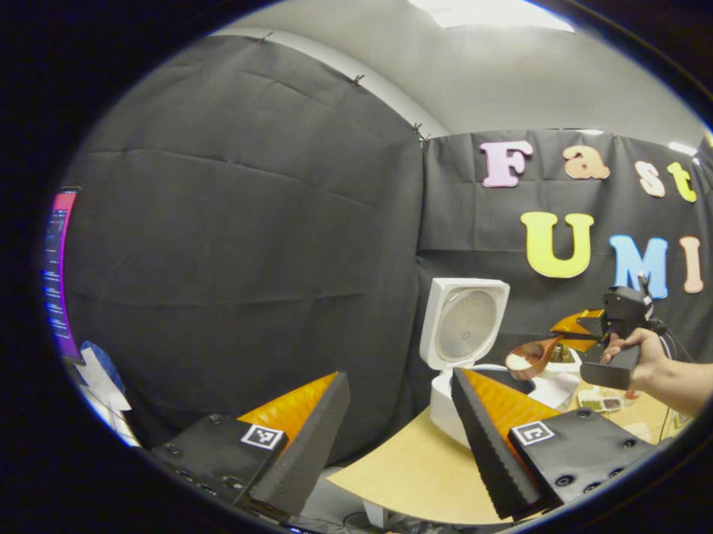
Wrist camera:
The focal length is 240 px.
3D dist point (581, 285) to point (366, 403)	1136mm.
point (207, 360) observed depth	504mm.
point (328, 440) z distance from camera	96mm.
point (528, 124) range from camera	2020mm.
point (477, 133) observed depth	1115mm.
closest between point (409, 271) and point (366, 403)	Point (366, 403).
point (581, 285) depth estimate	656mm.
